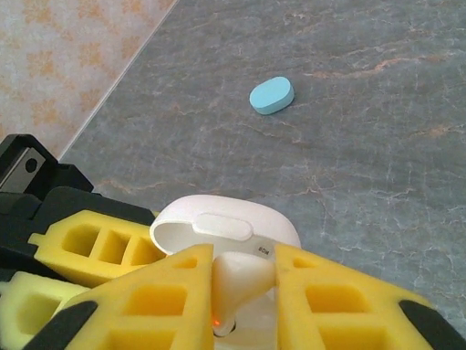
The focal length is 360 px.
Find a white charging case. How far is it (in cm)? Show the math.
Position in the image: (233, 224)
Edges: (153, 223), (295, 229)
Apparent size = √((295 − 153)² + (229 − 223)²) = 142 px
Real size ≈ 4.2 cm
Depth = focal length × real size ÷ apparent size = 360 × 4.2 ÷ 142 = 10.6 cm
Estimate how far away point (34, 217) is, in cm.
11.9
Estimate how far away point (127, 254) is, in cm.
11.6
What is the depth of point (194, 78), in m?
0.59
